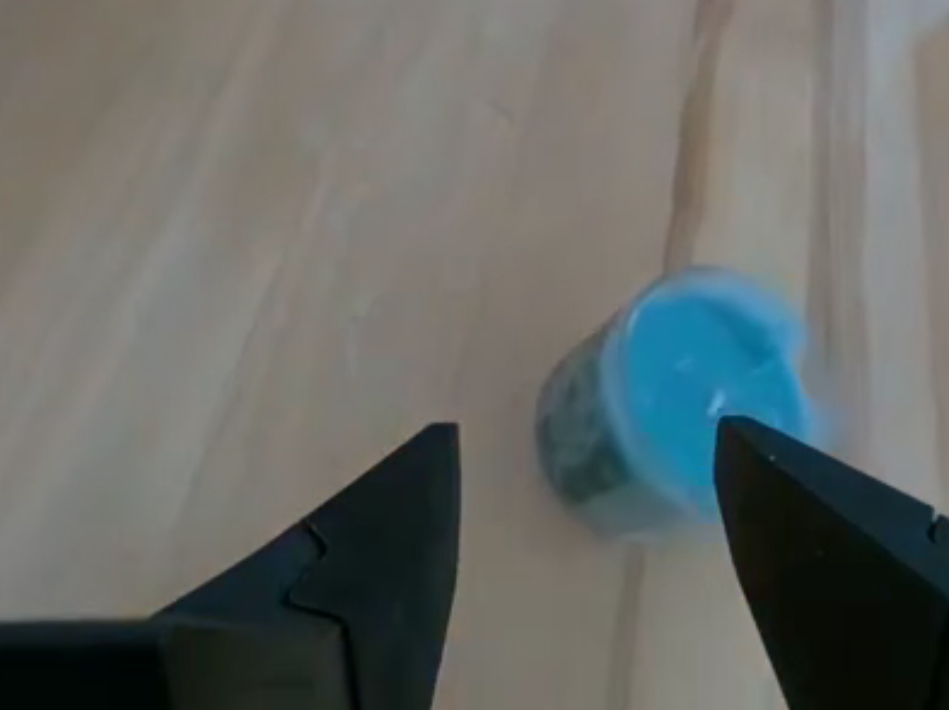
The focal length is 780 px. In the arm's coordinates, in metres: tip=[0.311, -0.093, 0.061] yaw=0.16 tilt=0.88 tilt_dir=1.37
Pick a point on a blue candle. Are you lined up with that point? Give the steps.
Blue candle: at (670, 409)
Spot straight below the gripper: (435, 527)
Gap right in the image ≈ 0.032 m
Gap up in the image ≈ 0.017 m
Image right, in the arm's axes = (cos(yaw), sin(yaw)) = (cos(0.16), sin(0.16)) = (0.987, 0.159)
Image up, in the arm's axes = (-sin(yaw), cos(yaw)) = (-0.159, 0.987)
Move = gap right × image right + gap up × image up = 0.032 × (0.987, 0.159) + 0.017 × (-0.159, 0.987) = (0.029, 0.022) m
Goal = tip + move = (0.311, -0.093) + (0.029, 0.022) = (0.340, -0.071) m
Distance to move = √(0.029² + 0.022²) = 0.036 m
Lined up (within 0.02 m)? 0.036 ≥ 0.02, so no
